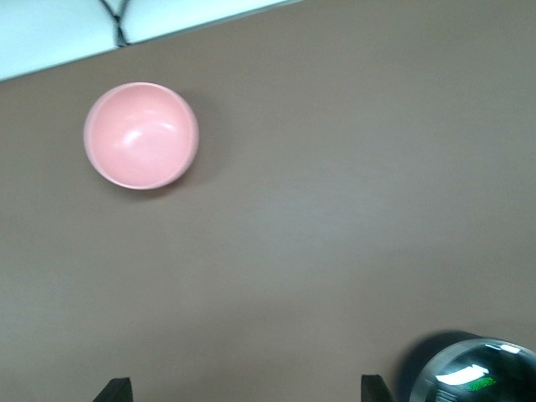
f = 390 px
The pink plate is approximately 14.2 cm in width.
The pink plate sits 51.1 cm from the camera.
